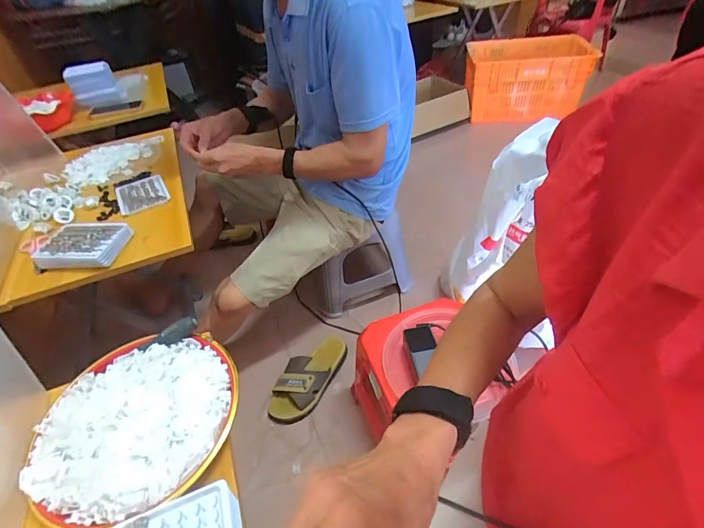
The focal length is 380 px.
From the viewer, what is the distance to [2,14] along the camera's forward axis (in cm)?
141.9

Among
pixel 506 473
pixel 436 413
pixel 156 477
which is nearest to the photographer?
pixel 436 413

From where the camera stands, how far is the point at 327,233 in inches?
35.46

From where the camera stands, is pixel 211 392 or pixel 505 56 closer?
pixel 211 392

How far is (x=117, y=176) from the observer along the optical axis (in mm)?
870

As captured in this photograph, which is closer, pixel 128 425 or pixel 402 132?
pixel 128 425

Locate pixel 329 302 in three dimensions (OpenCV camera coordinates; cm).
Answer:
(-6.9, 11.6, 113.7)

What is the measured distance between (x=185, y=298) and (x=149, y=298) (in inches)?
4.15

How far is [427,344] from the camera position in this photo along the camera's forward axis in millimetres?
738

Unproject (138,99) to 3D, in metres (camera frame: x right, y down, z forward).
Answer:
(-0.685, -0.527, 1.207)

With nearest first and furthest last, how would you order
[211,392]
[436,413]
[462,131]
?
[436,413] → [211,392] → [462,131]

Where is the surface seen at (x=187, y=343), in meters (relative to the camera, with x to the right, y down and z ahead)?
(-0.211, 0.102, 0.483)

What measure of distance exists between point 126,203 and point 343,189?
0.463 meters

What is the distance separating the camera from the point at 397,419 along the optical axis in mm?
299

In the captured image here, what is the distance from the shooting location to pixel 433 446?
26.6 centimetres

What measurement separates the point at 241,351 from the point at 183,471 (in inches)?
32.48

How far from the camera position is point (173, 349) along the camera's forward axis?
1.551ft

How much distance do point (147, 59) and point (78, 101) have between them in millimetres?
770

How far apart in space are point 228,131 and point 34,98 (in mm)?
708

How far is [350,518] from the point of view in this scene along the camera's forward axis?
0.207 meters

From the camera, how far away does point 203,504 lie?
1.105 ft

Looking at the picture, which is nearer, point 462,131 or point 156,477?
point 156,477

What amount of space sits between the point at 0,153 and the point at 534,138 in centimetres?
123.8
